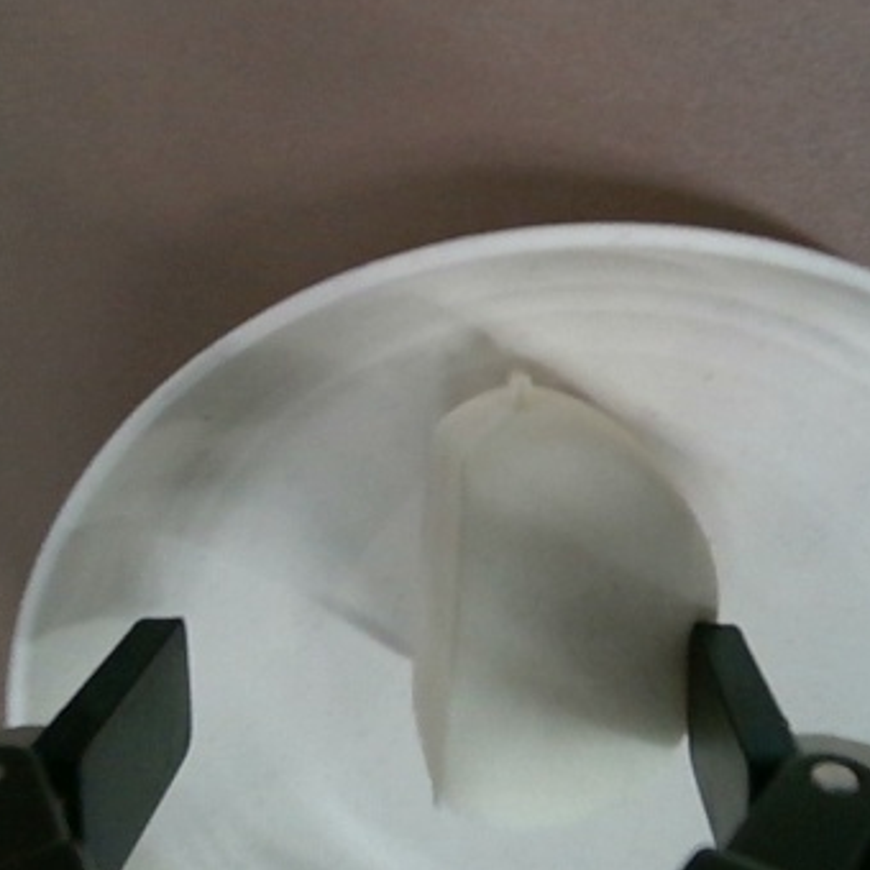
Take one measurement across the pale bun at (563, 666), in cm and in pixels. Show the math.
Actual span ≈ 6.7 cm
Edge pixels: (551, 825), (583, 402)
Apparent span = √((583 − 551)² + (825 − 402)²) = 424 px
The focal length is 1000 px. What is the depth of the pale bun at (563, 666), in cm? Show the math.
Depth = focal length × actual span ÷ apparent span = 1000 × 6.7 ÷ 424 = 15.8 cm
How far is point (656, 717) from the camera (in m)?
0.154
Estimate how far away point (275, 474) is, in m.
0.169
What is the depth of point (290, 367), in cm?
15.9
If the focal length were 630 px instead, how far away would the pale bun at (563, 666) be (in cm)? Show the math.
Depth = focal length × actual span ÷ apparent span = 630 × 6.7 ÷ 424 = 10.0 cm
